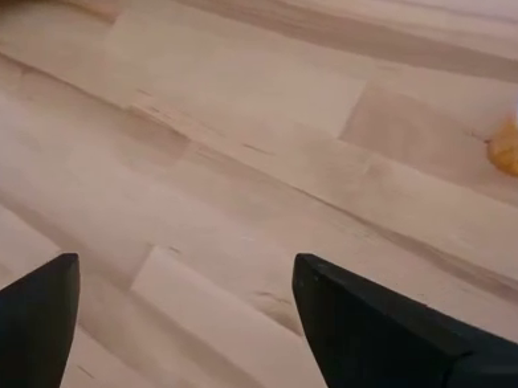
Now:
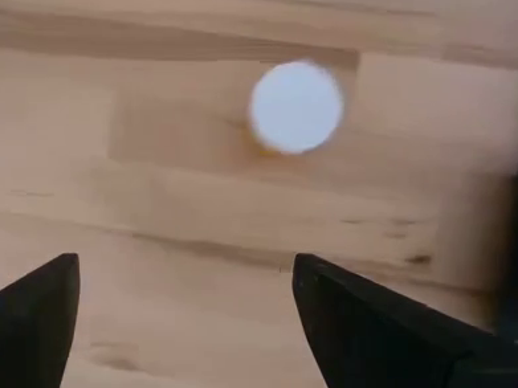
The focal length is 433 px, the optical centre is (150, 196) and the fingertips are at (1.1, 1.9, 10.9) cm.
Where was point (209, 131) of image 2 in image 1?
[448, 138]
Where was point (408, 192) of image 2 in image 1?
out of view
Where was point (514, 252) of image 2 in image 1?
out of view
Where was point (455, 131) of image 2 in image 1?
out of view
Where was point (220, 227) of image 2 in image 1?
[430, 227]
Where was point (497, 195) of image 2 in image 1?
out of view
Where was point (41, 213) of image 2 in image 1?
[260, 168]
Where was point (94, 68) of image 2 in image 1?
[349, 61]
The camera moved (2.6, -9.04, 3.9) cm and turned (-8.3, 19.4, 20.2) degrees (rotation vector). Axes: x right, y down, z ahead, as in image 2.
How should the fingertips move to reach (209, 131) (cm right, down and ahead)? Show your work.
Same point in image 1: (448, 138)
Lens distortion: small
Corrected for the turn = (448, 138) rotated by (8.3, -19.4, -20.2) degrees = (234, 20)
Shift in y = 20 - 131 = -111 px
Pixels from centre = 20 - 196 = -176 px
Depth = (focal length * move down - pixels from centre * move ahead) / shift = (433 * (-9.04) - (-176) * 3.9) / (-111) = (-3914.32 - (-686.4)) / (-111) = -3227.92 / (-111) = 29.1 cm
Right of the camera = (x - centre x) * depth / focal length = (209 - 150) * 29.1 / 433 = 4.0 cm
Down from the camera = (y - centre y) * depth / focal length = (131 - 196) * 29.1 / 433 = -4.4 cm
Offset = (right, down, depth) - fingertips = (4.0, -4.4, 29.1) - (1.1, 1.9, 10.9) = (2.9, -6.3, 18.2) cm
Would the fingertips close on that exact spot? no
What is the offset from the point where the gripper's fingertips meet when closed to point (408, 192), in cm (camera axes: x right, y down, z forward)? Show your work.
Same point in image 1: out of view, so can't triangulate
Depth ~ 27.1 cm
Right of the camera ~ 16.3 cm
Down from the camera ~ -0.2 cm
Offset = (right, down, depth) - fingertips = (16.3, -0.2, 27.1) - (1.1, 1.9, 10.9) = (15.2, -2.1, 16.2) cm
Would the fingertips close on that exact spot? no
